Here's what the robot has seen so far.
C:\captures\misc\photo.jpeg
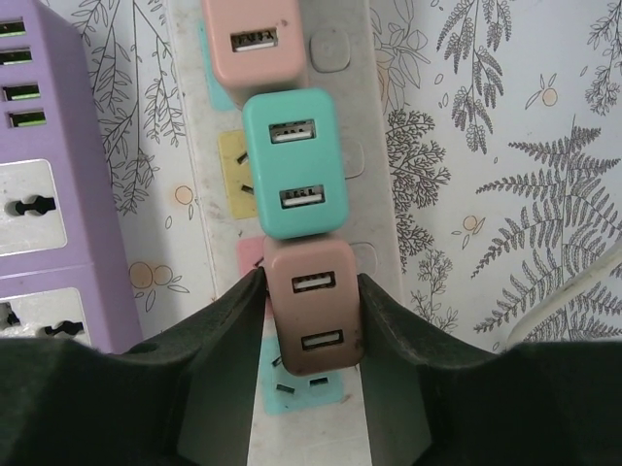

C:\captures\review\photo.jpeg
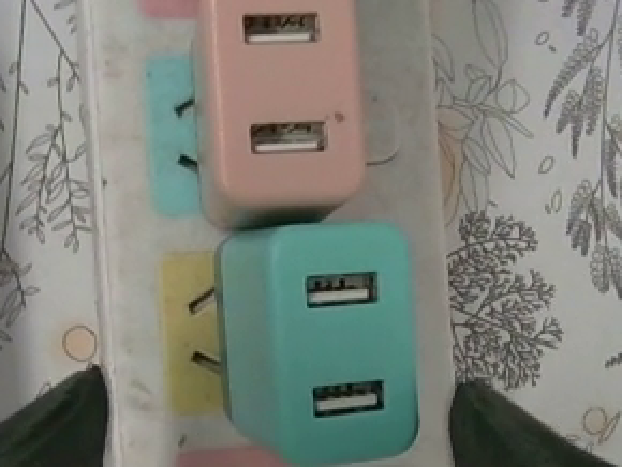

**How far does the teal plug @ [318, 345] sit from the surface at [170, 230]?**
Approximately 5.5 cm.

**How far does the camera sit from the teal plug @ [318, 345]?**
Approximately 13.7 cm.

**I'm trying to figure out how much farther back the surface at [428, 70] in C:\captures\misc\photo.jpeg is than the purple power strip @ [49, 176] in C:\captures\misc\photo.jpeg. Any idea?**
Approximately 4.0 cm.

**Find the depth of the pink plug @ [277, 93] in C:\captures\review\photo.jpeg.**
Approximately 13.9 cm.

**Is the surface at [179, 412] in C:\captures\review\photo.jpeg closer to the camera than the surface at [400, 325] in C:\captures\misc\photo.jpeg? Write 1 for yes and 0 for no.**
0

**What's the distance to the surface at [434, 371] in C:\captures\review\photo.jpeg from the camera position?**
Approximately 19.2 cm.

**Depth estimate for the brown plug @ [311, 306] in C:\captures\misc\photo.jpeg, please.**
Approximately 11.1 cm.

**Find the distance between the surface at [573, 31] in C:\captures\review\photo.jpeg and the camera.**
Approximately 24.0 cm.

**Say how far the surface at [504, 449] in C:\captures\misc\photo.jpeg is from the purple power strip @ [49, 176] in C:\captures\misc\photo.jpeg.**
Approximately 16.3 cm.

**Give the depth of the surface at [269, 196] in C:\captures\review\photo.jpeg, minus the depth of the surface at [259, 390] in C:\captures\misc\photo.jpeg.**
-2.1 cm.

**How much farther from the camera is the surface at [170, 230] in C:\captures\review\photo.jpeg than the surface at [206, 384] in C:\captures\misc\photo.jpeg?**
10.9 cm.

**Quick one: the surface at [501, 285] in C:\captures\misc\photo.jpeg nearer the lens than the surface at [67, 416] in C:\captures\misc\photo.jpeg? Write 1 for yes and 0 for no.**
0

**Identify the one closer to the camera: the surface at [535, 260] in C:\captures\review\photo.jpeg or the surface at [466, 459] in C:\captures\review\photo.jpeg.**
The surface at [466, 459] in C:\captures\review\photo.jpeg.

